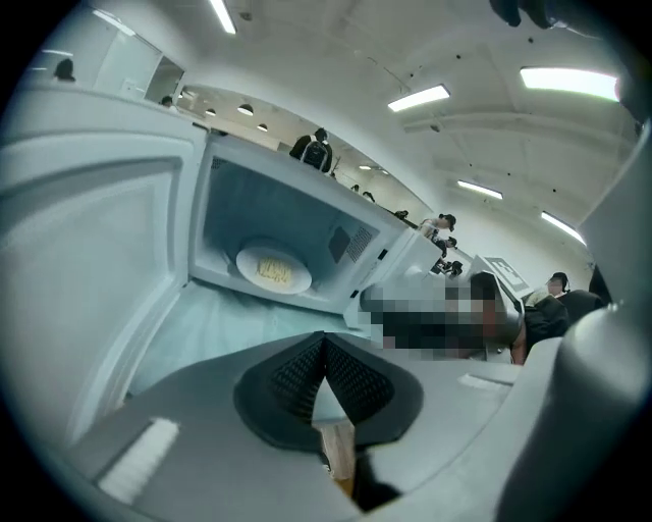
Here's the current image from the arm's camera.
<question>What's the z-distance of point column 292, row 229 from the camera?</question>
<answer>45.4 cm</answer>
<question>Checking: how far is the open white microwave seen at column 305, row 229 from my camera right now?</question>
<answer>46.2 cm</answer>
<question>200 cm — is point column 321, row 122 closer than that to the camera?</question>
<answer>no</answer>
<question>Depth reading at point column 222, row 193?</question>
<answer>27.3 cm</answer>
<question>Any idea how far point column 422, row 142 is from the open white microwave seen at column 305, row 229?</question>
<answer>505.1 cm</answer>
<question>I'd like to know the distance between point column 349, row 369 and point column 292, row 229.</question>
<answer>42.3 cm</answer>
